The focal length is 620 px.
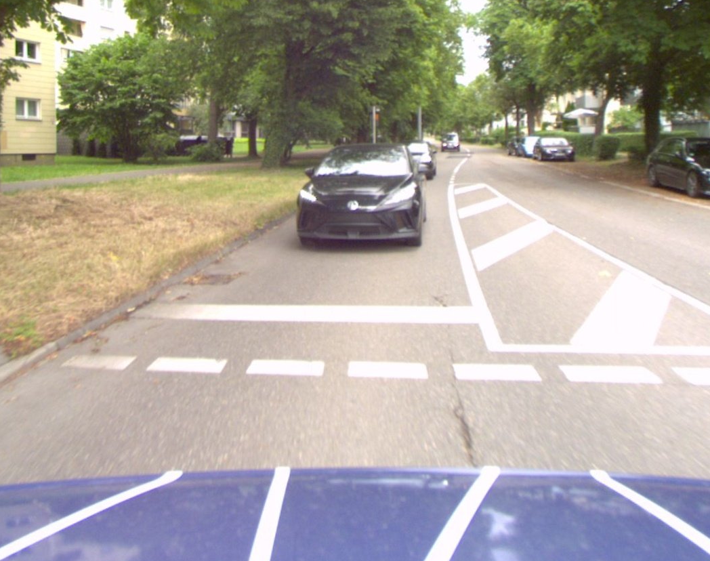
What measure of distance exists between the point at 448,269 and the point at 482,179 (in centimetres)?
1474

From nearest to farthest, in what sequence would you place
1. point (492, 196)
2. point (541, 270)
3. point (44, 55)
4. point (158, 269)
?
point (158, 269) → point (541, 270) → point (492, 196) → point (44, 55)

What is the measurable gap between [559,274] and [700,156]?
1246cm

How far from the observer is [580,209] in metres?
14.0

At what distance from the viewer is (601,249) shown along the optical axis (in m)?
9.37

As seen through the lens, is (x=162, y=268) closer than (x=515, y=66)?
Yes

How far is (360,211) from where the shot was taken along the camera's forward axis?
8.86m

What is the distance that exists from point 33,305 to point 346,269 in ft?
12.9

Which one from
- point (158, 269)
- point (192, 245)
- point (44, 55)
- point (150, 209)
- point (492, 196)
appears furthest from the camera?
point (44, 55)

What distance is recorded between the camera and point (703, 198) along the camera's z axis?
15215 millimetres

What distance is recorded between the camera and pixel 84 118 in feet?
86.6

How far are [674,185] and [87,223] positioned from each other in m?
15.4

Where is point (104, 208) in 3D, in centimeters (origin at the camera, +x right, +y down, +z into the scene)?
(-481, -134, 1129)

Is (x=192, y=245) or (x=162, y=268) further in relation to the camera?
(x=192, y=245)

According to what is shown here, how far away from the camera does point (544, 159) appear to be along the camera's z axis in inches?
1389

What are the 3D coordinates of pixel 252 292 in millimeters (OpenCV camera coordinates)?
(-1200, 117, 7088)

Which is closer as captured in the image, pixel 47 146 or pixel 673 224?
pixel 673 224

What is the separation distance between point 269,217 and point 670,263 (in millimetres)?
6550

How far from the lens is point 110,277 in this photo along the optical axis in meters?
6.48

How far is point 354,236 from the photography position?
29.4 feet

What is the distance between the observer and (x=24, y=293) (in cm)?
586

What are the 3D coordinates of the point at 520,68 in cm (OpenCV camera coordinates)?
(1312, -1703, 4888)

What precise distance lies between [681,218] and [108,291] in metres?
10.9
